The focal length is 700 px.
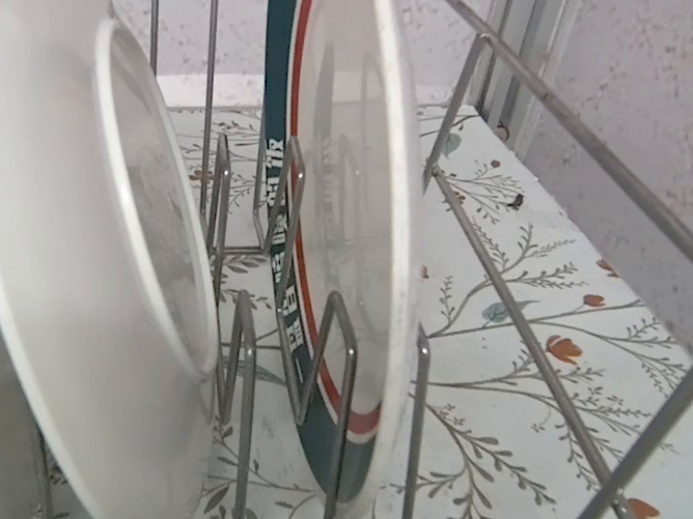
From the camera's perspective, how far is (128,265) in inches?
5.87

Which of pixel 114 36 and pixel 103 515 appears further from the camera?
pixel 114 36

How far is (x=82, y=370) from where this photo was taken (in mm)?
131

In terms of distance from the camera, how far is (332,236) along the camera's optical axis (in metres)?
0.223

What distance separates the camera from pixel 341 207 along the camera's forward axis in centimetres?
21.7

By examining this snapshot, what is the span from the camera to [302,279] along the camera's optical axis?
0.262m

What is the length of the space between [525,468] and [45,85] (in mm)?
215

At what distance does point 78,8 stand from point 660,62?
364 mm

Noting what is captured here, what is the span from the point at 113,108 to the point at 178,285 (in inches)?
1.91

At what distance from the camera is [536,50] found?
515 mm

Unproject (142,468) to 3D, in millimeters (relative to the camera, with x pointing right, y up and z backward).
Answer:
(-47, -45, -154)

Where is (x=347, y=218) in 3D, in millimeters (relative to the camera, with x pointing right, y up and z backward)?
(-1, 12, -209)

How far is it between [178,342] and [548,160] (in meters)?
0.413

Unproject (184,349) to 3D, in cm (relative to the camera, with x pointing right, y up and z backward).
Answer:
(-4.2, -2.1, -17.4)

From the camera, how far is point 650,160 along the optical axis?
1.455 ft

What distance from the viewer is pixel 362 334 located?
0.603ft

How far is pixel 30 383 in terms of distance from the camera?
0.118 m

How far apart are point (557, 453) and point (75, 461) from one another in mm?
204

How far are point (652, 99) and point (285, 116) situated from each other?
0.827 ft
